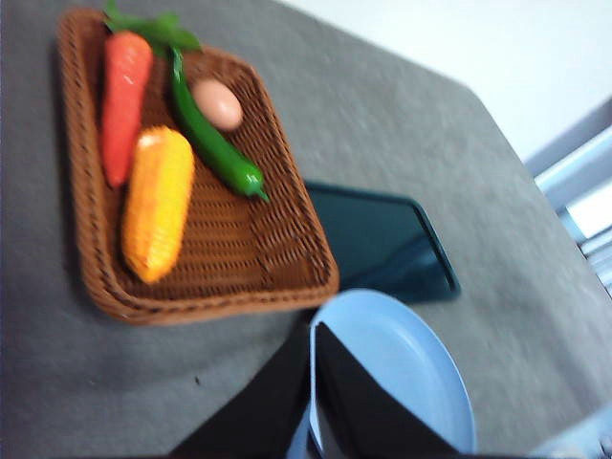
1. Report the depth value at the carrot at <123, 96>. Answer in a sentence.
The range from the camera to the carrot at <123, 96> is 36.0 cm.
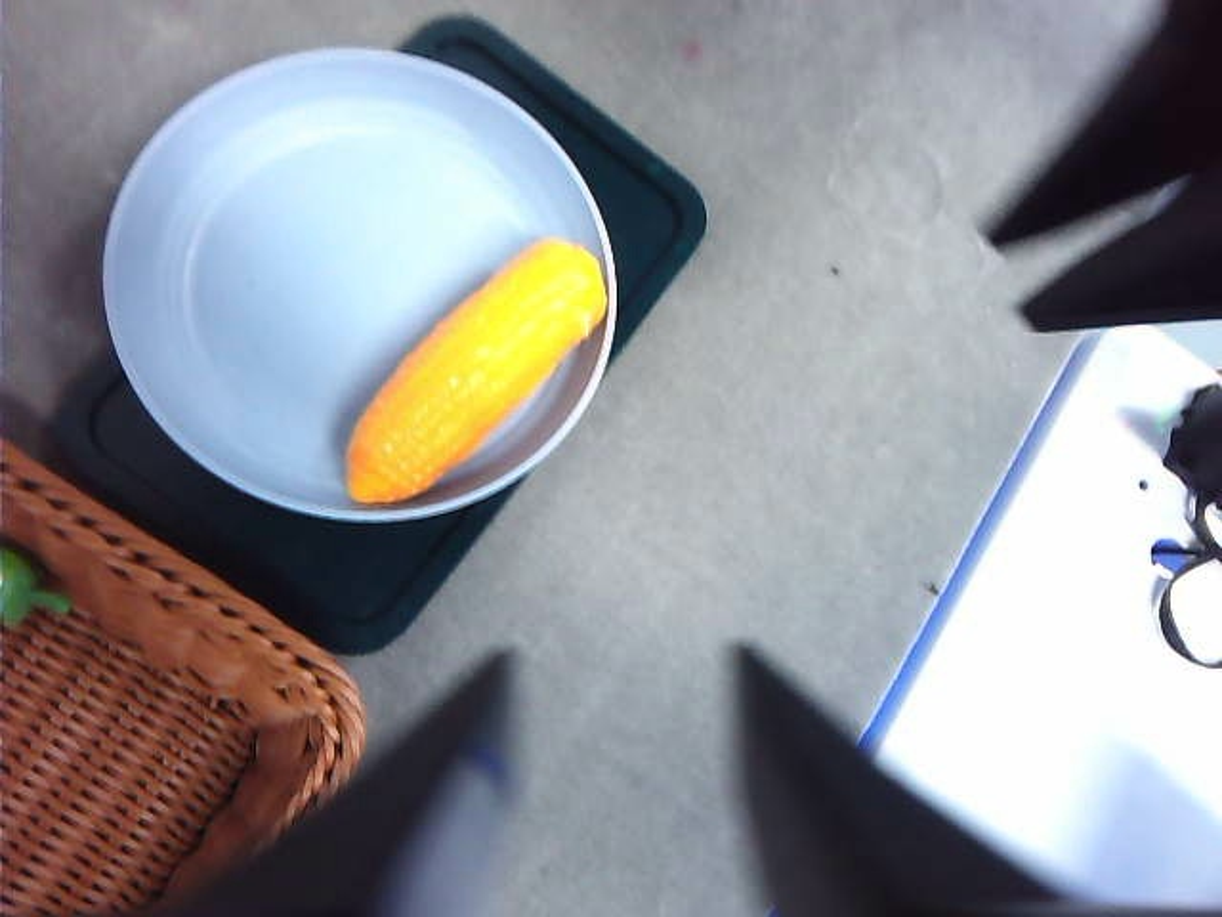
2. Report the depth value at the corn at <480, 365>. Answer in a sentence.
The range from the camera to the corn at <480, 365> is 34.5 cm.
